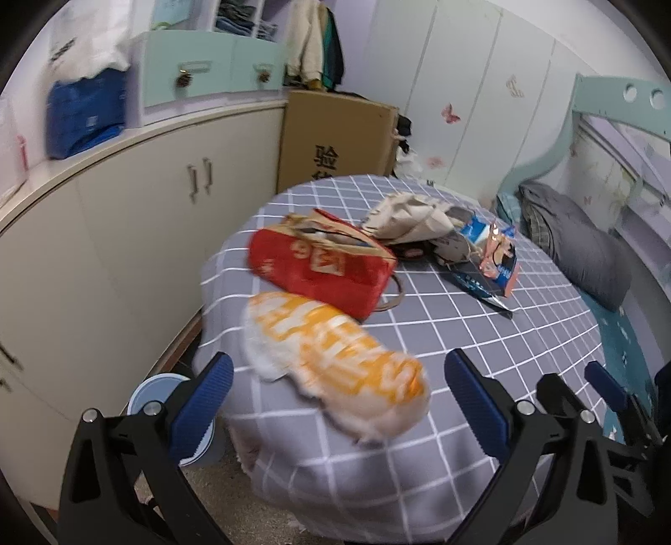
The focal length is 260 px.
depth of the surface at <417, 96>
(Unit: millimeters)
About 1238 mm.
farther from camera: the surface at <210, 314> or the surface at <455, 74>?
The surface at <455, 74>.
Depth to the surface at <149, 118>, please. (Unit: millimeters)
About 454 mm.
